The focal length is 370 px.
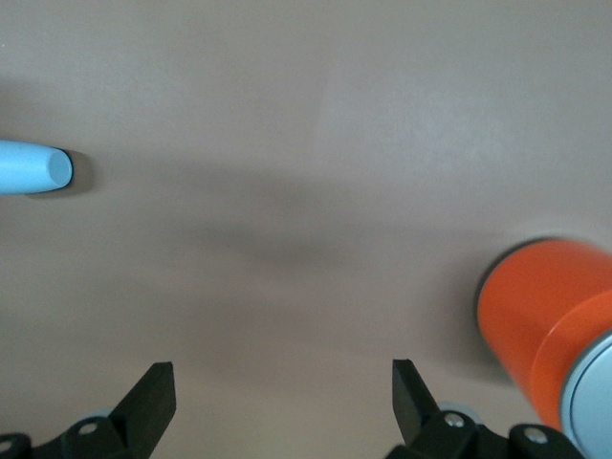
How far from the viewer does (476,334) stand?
0.50 m

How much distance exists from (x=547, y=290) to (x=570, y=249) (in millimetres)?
87

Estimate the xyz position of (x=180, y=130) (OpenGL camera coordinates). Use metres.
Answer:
(-0.175, 0.137, -0.504)

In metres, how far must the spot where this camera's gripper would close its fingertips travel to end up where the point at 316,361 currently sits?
0.41

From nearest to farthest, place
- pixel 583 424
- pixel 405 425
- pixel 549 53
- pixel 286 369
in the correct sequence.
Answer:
pixel 405 425
pixel 583 424
pixel 549 53
pixel 286 369

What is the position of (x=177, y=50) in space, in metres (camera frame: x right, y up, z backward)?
(-0.172, 0.237, -0.482)

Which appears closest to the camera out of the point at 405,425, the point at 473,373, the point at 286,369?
the point at 405,425

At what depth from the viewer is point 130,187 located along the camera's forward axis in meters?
0.53

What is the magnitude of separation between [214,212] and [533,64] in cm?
43.6

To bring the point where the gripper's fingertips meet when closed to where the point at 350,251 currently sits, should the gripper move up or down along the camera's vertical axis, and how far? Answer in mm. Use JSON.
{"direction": "up", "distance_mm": 33}

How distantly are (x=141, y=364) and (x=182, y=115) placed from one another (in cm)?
40.0

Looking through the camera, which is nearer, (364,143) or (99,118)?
(364,143)

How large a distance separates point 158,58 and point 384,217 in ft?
1.20

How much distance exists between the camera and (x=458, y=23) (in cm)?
42.5

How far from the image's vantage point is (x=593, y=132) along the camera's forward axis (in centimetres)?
42.7

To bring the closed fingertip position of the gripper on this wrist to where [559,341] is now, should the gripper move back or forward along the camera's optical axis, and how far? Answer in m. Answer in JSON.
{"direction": "forward", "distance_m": 0.144}

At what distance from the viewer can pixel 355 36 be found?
44.5 cm

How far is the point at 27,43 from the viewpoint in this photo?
0.51 meters

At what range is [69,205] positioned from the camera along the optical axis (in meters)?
0.56

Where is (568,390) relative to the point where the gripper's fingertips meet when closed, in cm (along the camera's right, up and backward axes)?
(21.5, -6.6, -12.4)

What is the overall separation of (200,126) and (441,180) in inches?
12.77

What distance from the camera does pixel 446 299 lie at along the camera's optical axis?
1.626 ft

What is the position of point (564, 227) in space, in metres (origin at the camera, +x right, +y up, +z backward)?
(0.317, 0.005, -0.453)

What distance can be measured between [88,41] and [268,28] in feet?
0.83

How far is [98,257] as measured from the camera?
0.57 metres

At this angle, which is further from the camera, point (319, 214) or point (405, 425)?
point (319, 214)

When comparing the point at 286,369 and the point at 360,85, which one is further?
the point at 286,369
